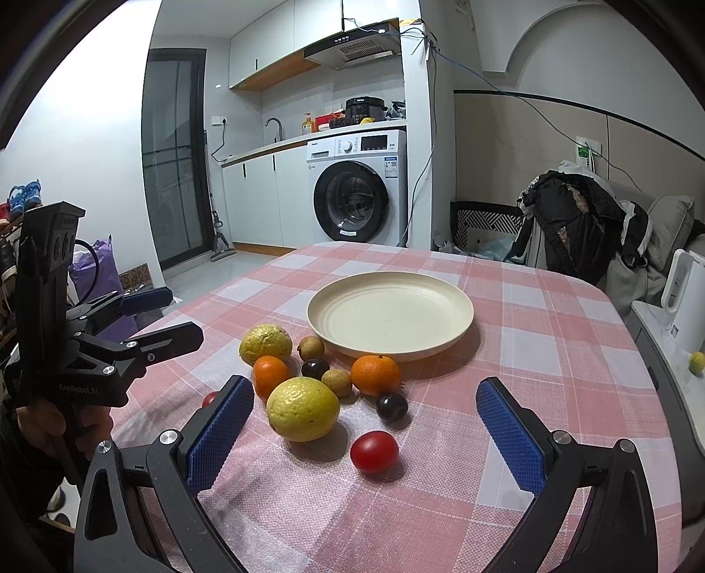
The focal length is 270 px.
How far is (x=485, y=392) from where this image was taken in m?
0.099

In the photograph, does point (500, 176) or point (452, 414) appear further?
point (500, 176)

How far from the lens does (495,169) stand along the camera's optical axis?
1.371 metres

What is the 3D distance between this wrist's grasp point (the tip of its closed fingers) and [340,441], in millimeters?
84

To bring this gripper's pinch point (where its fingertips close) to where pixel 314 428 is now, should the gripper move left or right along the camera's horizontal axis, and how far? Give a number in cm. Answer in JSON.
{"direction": "left", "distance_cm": 3.4}

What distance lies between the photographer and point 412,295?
1.202ft

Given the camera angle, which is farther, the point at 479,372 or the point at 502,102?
the point at 502,102

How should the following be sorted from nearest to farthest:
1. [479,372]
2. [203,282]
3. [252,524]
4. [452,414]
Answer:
[252,524] < [452,414] < [479,372] < [203,282]

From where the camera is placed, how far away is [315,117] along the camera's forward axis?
6.017 feet

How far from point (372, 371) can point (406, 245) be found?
123.8cm

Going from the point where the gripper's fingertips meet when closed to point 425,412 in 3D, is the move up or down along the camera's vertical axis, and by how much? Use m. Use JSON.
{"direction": "down", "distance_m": 0.049}

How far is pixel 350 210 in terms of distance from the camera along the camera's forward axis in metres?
1.535

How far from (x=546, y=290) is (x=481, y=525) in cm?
39.3

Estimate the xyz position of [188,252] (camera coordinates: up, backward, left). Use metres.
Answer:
(0.473, -1.981, 1.558)

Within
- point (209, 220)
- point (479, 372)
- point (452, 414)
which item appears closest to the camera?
point (452, 414)

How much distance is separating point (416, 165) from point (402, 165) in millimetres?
69

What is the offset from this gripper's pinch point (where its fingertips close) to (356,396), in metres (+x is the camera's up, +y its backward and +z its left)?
(-0.040, -0.093, 0.009)

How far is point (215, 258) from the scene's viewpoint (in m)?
2.117

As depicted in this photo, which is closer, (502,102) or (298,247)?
(502,102)

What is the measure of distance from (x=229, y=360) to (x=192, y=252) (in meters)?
2.288

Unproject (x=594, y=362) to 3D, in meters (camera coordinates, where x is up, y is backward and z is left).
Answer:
(-0.064, -0.221, -0.260)

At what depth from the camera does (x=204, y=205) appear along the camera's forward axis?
196.3 centimetres

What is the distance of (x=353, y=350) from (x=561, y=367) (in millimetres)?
218

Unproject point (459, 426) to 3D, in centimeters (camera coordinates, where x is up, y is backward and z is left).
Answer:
(-9.3, -18.6, -7.2)

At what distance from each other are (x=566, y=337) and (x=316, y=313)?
0.315 metres

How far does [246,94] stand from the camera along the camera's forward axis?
1.802 meters

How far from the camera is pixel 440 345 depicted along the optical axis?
0.234 m
